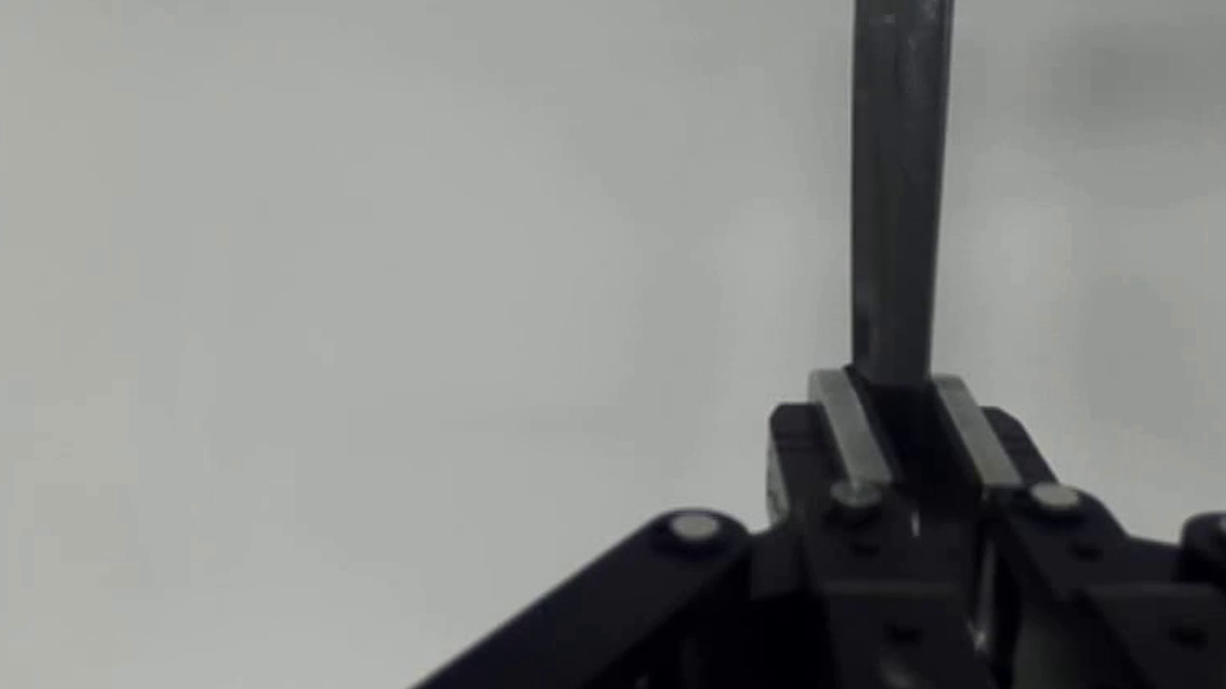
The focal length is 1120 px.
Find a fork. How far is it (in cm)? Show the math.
Location: (904, 56)
Endpoints: (853, 57), (949, 58)
Size in the image = sqrt((949 - 853)^2 + (58 - 57)^2) = 96 px
Physical size ≈ 1.3 cm
Distance = focal length * physical size / size in the image = 1120 * 1.3 / 96 = 15.2 cm
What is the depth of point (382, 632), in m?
0.264
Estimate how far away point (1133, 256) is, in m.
0.201
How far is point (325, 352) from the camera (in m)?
0.265
